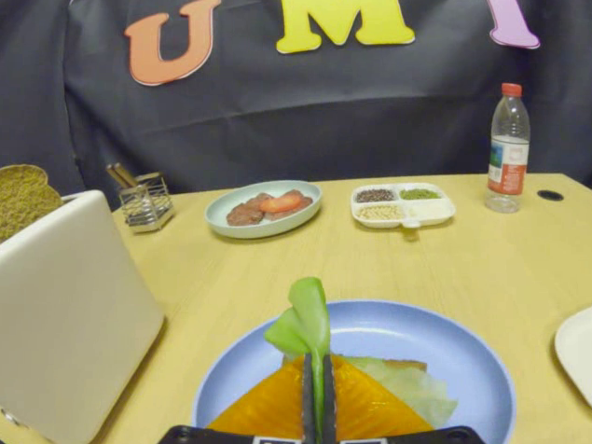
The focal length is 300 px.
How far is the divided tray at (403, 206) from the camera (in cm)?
48.8
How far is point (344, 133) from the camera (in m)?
0.72
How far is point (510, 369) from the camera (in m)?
0.18
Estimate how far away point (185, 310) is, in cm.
30.0
